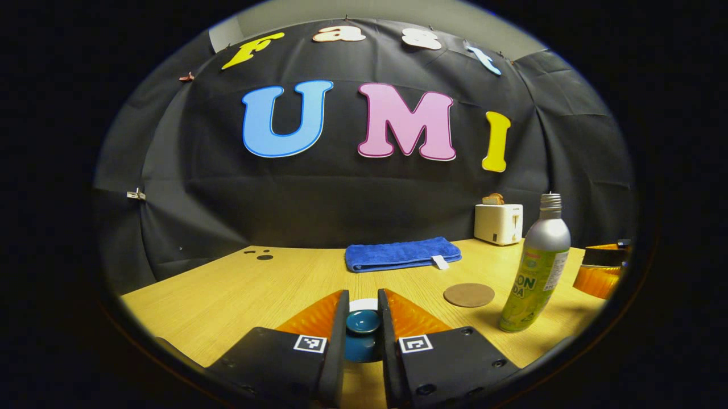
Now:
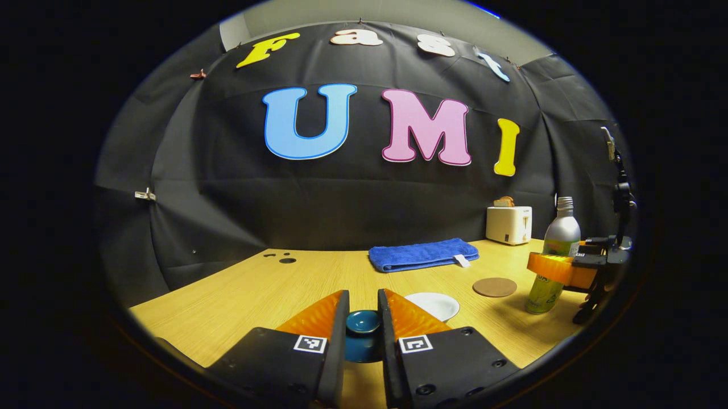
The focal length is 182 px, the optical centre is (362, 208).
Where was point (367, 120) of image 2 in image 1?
[343, 115]
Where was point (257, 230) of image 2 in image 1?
[239, 228]
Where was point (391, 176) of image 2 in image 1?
[368, 173]
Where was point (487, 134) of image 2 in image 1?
[475, 128]
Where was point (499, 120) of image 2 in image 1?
[488, 113]
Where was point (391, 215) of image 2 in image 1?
[369, 213]
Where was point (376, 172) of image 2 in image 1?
[352, 169]
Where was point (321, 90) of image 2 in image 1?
[297, 87]
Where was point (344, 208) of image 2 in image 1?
[321, 205]
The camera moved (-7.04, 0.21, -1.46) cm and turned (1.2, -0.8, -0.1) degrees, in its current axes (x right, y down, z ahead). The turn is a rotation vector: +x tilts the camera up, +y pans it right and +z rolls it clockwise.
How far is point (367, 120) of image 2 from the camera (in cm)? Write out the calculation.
Same point in image 1: (343, 115)
Lens distortion: too large to triangulate
Depth ≈ 53.8 cm
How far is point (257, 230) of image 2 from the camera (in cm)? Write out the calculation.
Same point in image 1: (239, 228)
Lens distortion: too large to triangulate
Depth ≈ 60.4 cm
